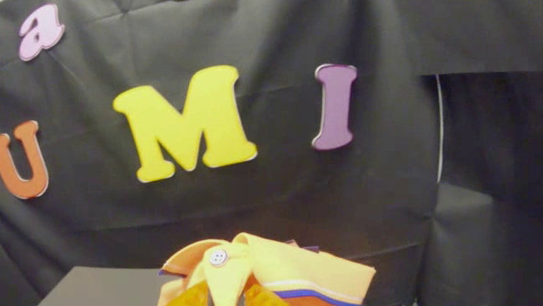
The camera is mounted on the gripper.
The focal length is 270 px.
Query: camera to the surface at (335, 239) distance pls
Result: I'd estimate 842 mm.
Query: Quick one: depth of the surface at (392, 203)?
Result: Roughly 827 mm from the viewpoint.
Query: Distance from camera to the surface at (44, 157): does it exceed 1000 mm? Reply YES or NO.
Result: NO
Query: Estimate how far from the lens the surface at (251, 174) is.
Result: I'd say 744 mm.
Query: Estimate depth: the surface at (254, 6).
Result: Maybe 621 mm.
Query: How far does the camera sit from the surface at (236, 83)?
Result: Close to 662 mm.
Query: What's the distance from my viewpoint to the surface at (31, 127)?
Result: The camera is 584 mm from the surface at (31, 127).
